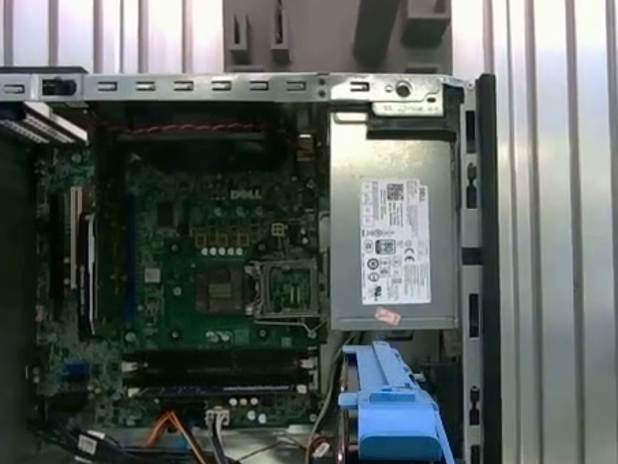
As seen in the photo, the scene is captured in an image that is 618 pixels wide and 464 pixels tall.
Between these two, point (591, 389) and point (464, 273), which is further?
point (591, 389)

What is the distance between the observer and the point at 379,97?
0.330 meters

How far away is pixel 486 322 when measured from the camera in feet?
1.037

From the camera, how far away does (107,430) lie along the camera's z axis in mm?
464

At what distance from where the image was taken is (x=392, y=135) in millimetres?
341

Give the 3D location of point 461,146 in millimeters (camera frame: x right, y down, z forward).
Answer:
(93, -52, 329)

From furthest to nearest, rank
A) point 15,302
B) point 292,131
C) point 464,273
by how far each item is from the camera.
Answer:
point 15,302 → point 292,131 → point 464,273

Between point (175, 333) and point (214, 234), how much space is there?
0.093 m

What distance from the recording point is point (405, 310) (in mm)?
330

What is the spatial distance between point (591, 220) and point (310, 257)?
10.48 inches

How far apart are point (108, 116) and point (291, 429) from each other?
0.293m

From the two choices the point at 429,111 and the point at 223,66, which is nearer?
the point at 429,111

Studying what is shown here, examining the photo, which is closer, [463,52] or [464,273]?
[464,273]

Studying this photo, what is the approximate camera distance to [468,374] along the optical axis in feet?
1.034

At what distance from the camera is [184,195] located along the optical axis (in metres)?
0.485

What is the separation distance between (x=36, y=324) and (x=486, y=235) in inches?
14.99

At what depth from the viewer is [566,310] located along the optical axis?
48.4 centimetres

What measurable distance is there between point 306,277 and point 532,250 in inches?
8.40

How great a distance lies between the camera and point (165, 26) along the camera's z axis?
20.40 inches

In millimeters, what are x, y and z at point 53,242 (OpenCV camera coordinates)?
(-218, 10, 479)

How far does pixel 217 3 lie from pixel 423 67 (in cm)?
19.9

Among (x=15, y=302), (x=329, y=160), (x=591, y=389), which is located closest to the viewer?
(x=329, y=160)

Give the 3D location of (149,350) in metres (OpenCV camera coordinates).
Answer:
(-0.136, 0.101, 0.467)
